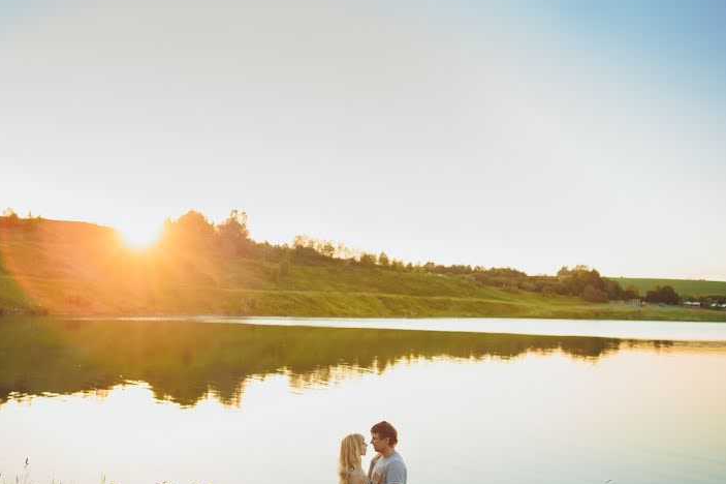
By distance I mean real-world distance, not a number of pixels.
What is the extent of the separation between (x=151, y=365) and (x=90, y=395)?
42.1 ft

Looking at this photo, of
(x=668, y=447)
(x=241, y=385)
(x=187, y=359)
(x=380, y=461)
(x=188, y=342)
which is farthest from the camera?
(x=188, y=342)

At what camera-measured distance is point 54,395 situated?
3358cm

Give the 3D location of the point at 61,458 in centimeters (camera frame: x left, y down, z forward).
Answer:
(1041, 747, 2248)

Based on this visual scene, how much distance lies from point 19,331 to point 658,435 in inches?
2296

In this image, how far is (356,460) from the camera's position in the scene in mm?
11564

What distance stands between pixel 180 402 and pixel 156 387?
15.9 ft

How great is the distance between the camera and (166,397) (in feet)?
116

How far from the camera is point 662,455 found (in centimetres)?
2871

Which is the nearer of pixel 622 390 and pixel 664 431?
pixel 664 431

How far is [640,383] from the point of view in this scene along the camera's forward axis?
5155 centimetres

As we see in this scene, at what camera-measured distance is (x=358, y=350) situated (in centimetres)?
6915

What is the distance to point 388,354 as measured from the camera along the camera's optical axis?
66160 mm

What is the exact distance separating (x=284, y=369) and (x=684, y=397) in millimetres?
28019

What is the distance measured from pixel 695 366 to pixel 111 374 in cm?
5371

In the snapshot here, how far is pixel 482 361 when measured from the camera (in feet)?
208

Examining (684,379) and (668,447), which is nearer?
(668,447)

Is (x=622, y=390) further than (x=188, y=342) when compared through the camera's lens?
No

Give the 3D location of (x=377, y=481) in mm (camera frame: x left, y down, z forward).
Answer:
(-248, 4210, 11621)

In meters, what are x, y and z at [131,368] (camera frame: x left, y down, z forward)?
(16.00, 8.75, 45.01)

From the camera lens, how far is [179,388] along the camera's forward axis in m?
38.5

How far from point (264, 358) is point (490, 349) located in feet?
105

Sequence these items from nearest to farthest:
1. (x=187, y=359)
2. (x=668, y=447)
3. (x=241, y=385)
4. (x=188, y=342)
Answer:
(x=668, y=447), (x=241, y=385), (x=187, y=359), (x=188, y=342)
